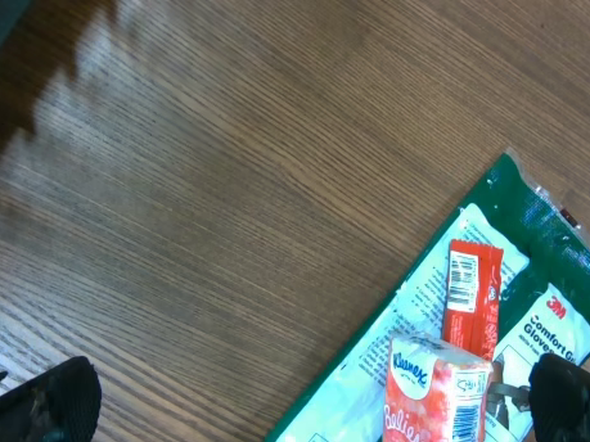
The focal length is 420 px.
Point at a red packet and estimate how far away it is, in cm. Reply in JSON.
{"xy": [474, 276], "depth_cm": 23.4}
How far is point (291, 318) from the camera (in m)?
0.236
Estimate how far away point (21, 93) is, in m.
0.206
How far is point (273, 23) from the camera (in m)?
0.231
